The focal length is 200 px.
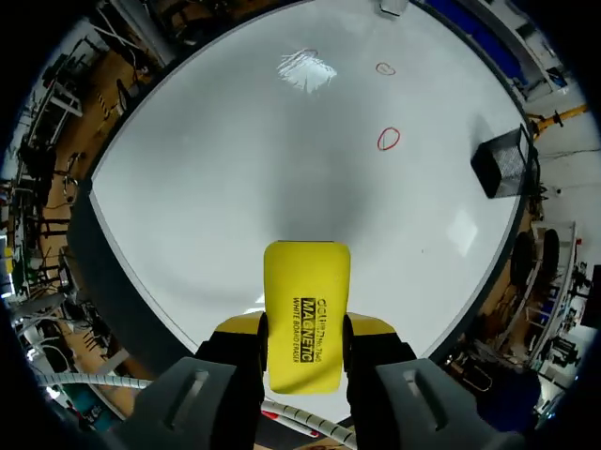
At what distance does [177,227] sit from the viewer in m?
0.189

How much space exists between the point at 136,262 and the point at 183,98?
22.6cm

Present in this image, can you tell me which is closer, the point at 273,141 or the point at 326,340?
the point at 326,340

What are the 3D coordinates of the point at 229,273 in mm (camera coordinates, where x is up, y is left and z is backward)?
(-46, 79, -194)

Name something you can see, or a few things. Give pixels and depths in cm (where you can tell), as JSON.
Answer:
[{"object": "black mesh pen holder", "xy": [502, 162]}, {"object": "yellow eraser", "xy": [302, 314], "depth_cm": 10.3}]

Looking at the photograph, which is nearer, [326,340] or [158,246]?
[326,340]

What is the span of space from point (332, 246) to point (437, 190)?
184mm

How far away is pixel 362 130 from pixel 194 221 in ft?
0.691

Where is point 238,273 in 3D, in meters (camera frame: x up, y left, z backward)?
(-0.045, 0.070, -0.194)

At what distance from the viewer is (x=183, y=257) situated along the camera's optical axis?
0.624 ft

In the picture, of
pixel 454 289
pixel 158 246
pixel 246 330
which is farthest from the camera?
pixel 454 289

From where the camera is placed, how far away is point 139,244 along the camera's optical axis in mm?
186

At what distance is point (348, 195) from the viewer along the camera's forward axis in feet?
0.648

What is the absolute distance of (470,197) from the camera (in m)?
0.207

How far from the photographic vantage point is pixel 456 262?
0.683 ft

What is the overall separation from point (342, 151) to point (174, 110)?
0.226 m

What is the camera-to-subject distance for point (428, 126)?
0.658ft

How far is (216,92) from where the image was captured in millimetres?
186
